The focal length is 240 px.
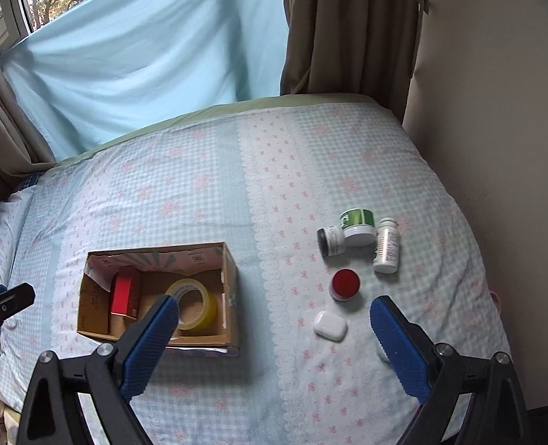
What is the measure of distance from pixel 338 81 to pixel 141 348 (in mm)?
956

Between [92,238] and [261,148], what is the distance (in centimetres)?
53.9

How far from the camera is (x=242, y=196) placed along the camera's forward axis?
1.832 feet

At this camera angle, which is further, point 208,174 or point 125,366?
point 208,174

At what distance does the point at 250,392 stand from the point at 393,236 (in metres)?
0.396

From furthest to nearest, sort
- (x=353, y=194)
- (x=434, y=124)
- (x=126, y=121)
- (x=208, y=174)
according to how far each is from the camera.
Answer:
(x=126, y=121), (x=434, y=124), (x=208, y=174), (x=353, y=194)

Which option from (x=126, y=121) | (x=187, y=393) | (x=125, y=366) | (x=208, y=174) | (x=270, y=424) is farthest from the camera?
(x=126, y=121)

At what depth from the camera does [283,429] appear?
0.297 metres

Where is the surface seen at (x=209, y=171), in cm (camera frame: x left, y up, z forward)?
(16.8, 13.5, 60.8)

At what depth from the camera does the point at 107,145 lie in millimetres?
735

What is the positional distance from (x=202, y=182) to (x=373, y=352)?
0.545 metres

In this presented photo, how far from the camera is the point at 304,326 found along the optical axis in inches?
15.95

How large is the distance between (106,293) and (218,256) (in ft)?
0.951

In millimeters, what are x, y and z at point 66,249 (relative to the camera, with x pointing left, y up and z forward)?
(623, -74, 516)

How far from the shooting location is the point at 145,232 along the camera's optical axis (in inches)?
20.75

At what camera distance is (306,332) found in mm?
398

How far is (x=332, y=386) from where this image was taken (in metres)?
0.337

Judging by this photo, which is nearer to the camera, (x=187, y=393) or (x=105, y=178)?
(x=187, y=393)

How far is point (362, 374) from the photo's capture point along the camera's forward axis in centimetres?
34.1

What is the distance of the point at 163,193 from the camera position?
1.914 feet

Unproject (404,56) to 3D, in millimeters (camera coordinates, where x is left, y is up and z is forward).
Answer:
(-467, 601, 612)

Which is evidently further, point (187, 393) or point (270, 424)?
point (187, 393)

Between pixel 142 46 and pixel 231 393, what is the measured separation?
113.8cm
